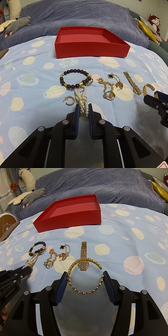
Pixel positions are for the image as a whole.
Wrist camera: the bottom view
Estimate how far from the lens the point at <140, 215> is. 10.2in
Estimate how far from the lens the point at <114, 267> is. 5.7in
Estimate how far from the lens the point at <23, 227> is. 13.6in
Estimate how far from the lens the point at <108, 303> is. 4.2in
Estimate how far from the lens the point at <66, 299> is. 4.7in
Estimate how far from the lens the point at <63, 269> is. 6.3in
